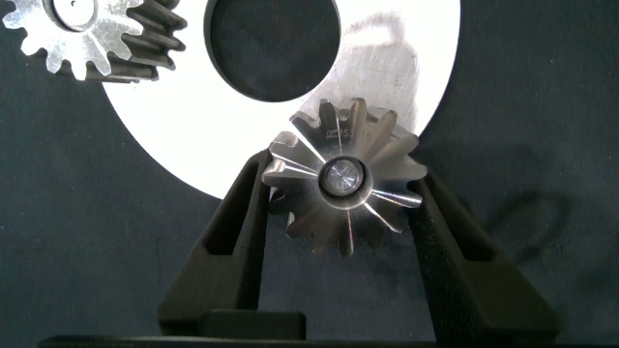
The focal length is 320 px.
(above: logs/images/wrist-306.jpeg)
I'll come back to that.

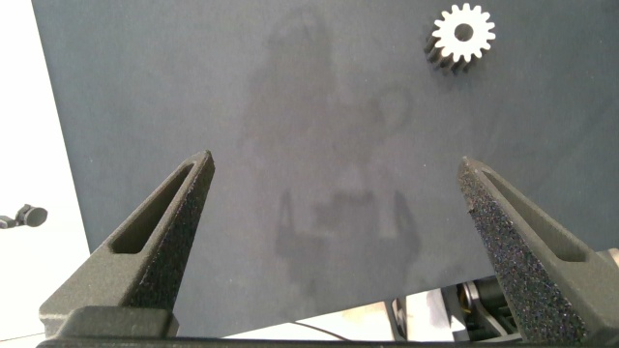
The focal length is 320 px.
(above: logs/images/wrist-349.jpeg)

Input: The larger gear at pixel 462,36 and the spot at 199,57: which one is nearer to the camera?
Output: larger gear at pixel 462,36
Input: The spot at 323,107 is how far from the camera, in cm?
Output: 30.7
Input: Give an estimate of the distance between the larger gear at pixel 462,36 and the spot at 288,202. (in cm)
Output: 22.0
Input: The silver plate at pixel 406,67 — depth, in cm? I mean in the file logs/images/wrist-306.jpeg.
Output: 12.3
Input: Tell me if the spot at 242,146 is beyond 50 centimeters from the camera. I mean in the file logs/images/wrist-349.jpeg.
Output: No.
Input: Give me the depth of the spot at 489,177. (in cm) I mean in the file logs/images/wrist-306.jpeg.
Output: 14.0
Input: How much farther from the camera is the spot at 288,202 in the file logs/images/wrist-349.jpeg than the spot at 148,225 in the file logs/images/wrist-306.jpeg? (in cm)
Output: 16.4
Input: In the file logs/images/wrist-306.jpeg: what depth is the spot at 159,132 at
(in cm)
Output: 13.1
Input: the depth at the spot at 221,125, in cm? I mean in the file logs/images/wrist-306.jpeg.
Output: 13.0
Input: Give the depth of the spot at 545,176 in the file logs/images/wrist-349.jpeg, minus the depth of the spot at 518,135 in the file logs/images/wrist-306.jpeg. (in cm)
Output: 14.9
